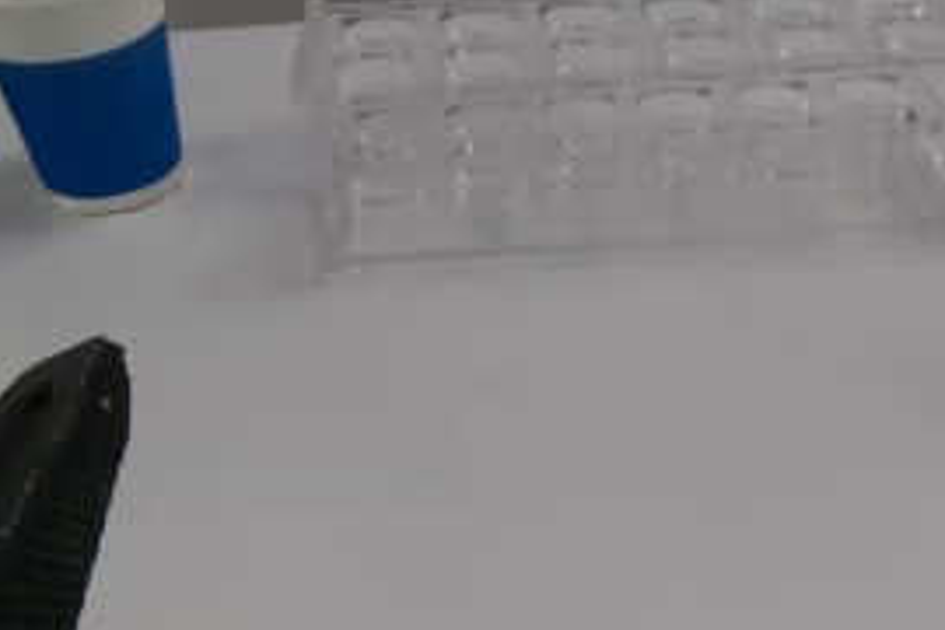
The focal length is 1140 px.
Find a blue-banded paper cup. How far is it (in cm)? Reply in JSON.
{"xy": [71, 43], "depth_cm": 40.7}
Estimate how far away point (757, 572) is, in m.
0.293
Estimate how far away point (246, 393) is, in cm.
36.6
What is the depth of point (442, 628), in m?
0.287
